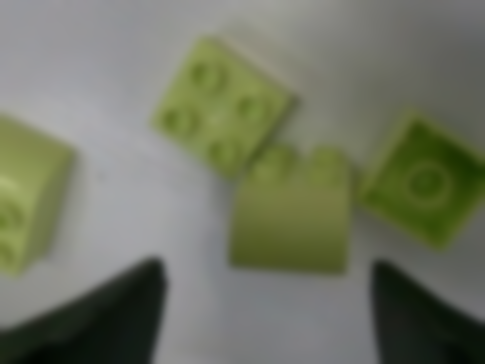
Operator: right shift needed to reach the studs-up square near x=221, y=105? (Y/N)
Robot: N
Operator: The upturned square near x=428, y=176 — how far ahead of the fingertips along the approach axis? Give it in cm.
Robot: 2.0 centimetres
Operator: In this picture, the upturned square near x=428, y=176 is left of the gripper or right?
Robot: right
